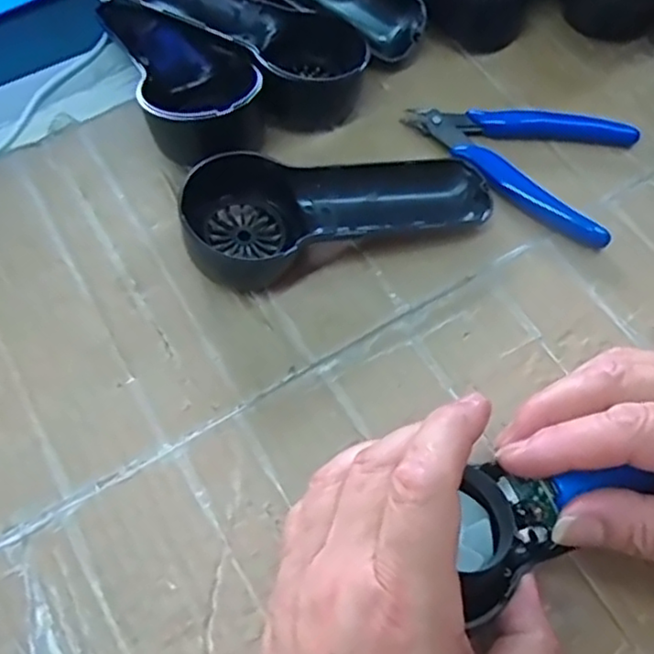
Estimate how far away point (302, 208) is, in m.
0.304
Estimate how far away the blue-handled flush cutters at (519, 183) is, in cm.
35.1
